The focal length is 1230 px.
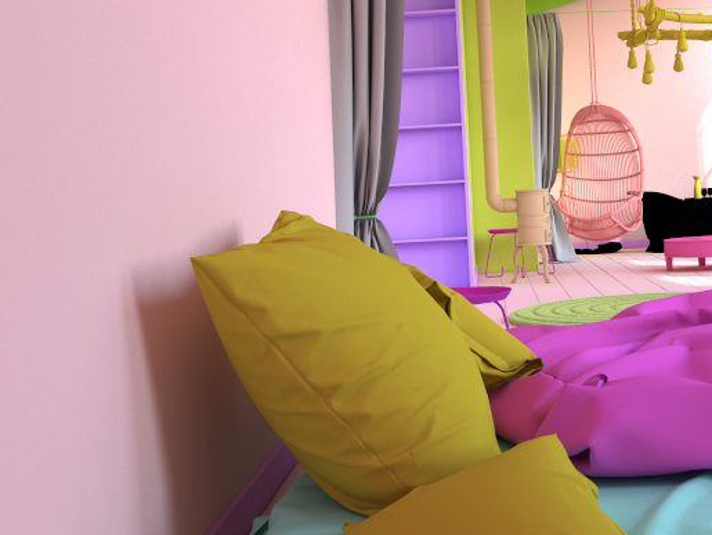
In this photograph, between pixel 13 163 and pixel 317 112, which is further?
pixel 317 112

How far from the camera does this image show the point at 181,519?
2.63 metres

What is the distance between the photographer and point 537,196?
35.0ft

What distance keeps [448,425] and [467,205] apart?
772 centimetres

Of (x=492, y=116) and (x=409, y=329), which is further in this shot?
(x=492, y=116)

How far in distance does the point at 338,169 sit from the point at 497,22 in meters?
7.10

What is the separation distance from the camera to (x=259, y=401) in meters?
2.48

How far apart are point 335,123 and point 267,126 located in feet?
5.43

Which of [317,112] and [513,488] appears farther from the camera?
[317,112]

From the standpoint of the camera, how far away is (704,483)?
2472 mm

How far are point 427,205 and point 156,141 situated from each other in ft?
25.7

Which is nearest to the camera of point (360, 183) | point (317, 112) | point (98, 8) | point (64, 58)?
point (64, 58)

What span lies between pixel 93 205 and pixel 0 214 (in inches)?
15.8

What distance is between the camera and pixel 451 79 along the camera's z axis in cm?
1025

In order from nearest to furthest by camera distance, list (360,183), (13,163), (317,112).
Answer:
(13,163), (317,112), (360,183)

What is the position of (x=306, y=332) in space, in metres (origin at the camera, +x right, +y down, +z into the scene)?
(-0.09, 0.12, 2.36)

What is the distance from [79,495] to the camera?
6.62 feet

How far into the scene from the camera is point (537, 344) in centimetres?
343

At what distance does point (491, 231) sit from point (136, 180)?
9378 mm

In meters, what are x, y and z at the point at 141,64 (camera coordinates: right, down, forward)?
(-0.43, -0.41, 2.47)

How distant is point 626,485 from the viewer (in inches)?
99.8

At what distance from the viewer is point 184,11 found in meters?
2.84

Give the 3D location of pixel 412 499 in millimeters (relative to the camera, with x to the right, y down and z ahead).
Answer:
(104, 421, 2248)
